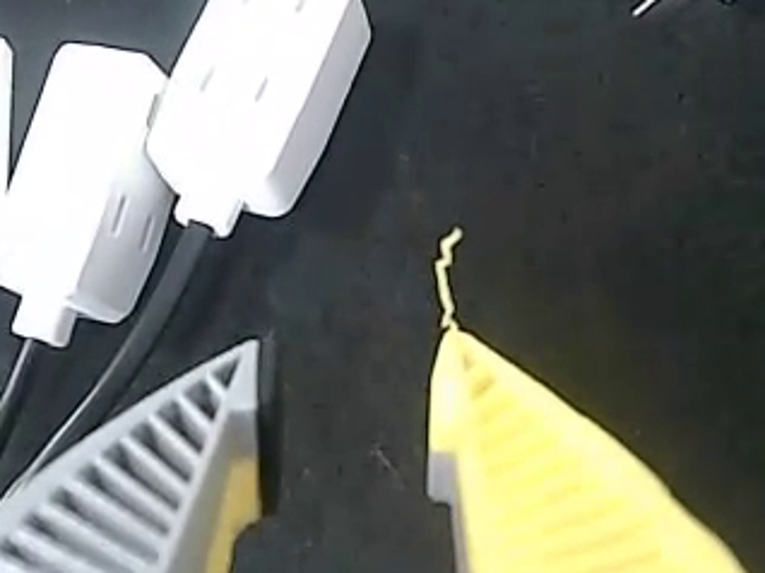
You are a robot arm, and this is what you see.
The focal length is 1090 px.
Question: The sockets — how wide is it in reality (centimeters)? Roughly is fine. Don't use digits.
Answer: three centimetres

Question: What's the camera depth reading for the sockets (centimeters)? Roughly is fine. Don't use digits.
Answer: twenty centimetres

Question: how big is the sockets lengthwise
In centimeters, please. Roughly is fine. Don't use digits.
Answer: six centimetres

